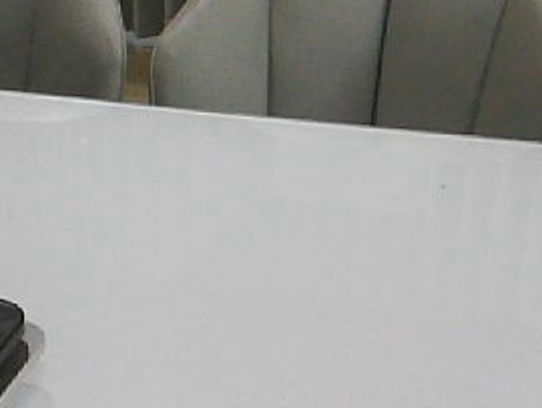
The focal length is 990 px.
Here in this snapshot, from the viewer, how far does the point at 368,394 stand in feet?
1.576

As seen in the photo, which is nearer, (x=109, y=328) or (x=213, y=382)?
(x=213, y=382)

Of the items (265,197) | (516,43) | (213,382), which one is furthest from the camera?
(516,43)

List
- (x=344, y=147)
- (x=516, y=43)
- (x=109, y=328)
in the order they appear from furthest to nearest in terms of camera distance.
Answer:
1. (x=516, y=43)
2. (x=344, y=147)
3. (x=109, y=328)

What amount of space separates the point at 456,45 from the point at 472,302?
1.943ft

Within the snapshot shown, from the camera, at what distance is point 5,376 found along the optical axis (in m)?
0.423

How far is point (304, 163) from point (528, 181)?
0.177 meters

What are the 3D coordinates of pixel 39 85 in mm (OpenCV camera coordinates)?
(-268, -136, 1156)

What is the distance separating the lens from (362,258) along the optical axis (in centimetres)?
62.9

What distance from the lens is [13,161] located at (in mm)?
758

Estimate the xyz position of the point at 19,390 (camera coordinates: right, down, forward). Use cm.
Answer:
(-11.9, 8.8, 46.4)

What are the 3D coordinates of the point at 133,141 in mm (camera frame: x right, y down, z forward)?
(-112, -51, 812)

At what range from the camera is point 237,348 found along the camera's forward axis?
514mm

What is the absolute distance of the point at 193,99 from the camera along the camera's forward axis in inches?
43.68

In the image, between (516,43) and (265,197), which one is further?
(516,43)

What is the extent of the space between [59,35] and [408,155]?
490mm

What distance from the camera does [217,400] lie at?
467 mm

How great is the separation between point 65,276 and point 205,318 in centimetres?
9.6

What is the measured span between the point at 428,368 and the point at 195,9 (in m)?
0.697

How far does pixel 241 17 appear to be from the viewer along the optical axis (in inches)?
44.53

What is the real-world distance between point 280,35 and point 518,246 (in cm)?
55.9

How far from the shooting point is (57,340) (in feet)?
1.679

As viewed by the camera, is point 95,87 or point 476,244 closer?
point 476,244
